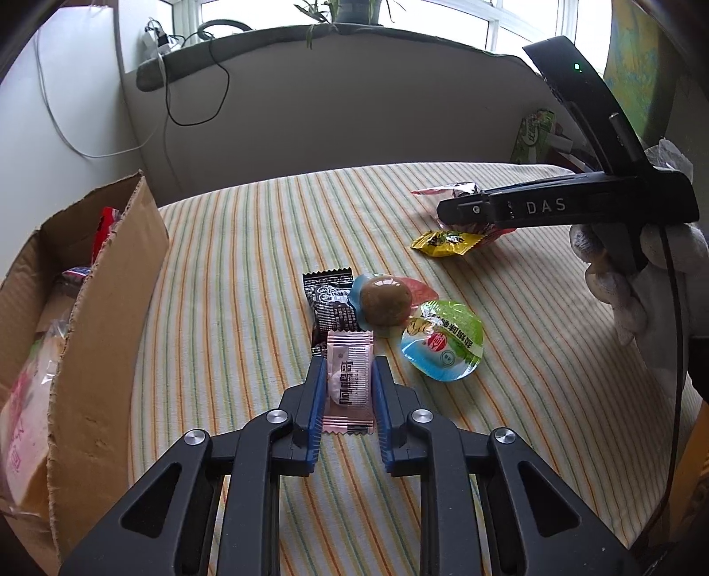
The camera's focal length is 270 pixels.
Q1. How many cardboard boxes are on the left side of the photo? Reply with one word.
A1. One

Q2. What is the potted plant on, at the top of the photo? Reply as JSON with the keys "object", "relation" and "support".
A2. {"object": "potted plant", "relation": "on", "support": "windowsill"}

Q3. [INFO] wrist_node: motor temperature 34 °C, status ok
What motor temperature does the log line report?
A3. The log line reports a motor temperature of 34 °C.

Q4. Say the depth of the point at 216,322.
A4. It's roughly 14.1 centimetres from the lens.

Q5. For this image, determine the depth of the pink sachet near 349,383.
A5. 11.6 centimetres.

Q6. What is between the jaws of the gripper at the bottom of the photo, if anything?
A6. A small pale pink wrapped packet is between the jaws.

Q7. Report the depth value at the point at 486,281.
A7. 16.6 centimetres from the camera.

